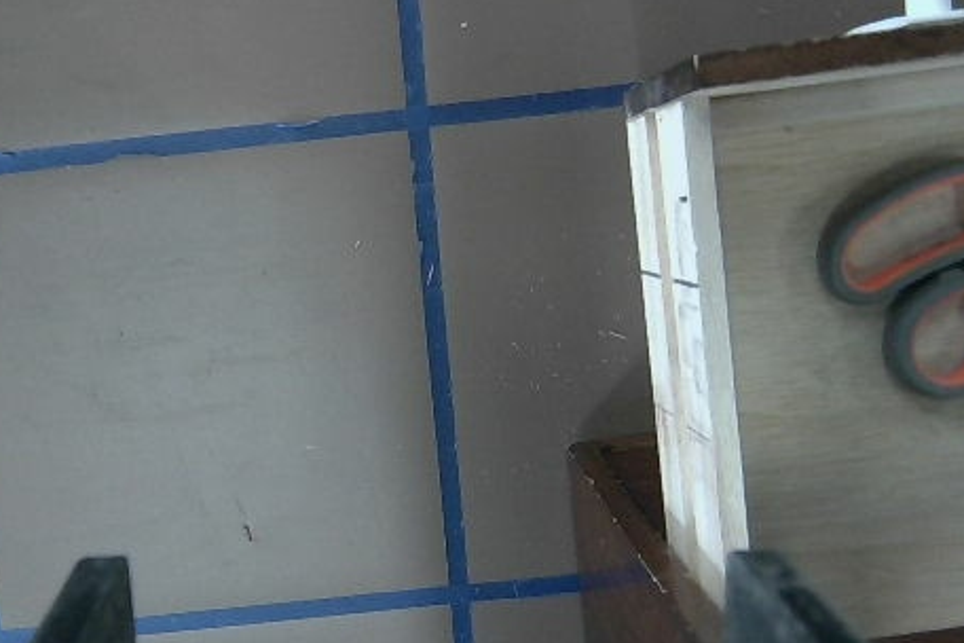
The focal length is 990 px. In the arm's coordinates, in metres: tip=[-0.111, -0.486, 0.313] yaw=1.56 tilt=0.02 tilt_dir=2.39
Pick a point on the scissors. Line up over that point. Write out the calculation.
Scissors: at (929, 246)
Going straight down, the gripper lands at: (387, 281)
Error right in the picture ≈ 0.184 m
Error up in the picture ≈ 0.027 m
Picture right, in the arm's axes = (cos(yaw), sin(yaw)) = (cos(1.56), sin(1.56)) = (0.011, 1.000)
Picture up, in the arm's axes = (-sin(yaw), cos(yaw)) = (-1.000, 0.011)
Move = error right × picture right + error up × picture up = 0.184 × (0.011, 1.000) + 0.027 × (-1.000, 0.011) = (-0.025, 0.184) m
Goal = tip + move = (-0.111, -0.486) + (-0.025, 0.184) = (-0.136, -0.302) m
Distance to move = √((-0.025)² + 0.184²) = 0.186 m
Lined up before moving (within 0.02 m)? 0.186 ≥ 0.02, so no
